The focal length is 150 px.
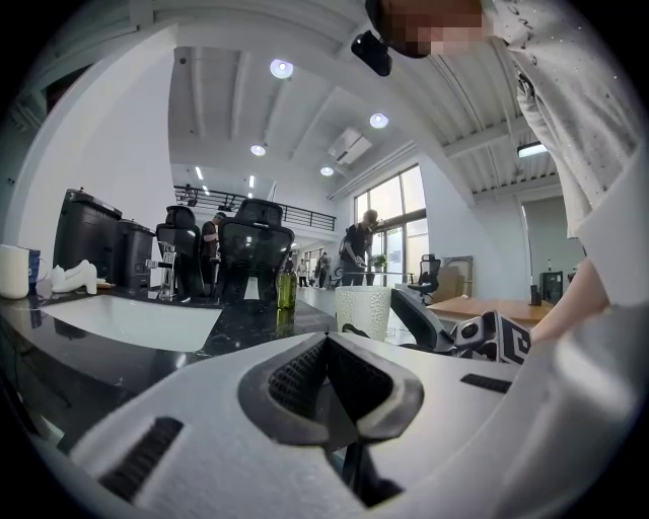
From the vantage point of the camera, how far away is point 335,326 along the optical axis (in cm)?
41.5

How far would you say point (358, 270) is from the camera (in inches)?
78.55

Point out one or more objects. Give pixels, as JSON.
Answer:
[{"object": "cup", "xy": [362, 310]}]

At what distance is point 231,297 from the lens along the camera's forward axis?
2.911 feet

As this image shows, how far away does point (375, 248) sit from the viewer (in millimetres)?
4873

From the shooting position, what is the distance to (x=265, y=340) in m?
0.294

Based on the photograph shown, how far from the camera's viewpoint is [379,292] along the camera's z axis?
189mm
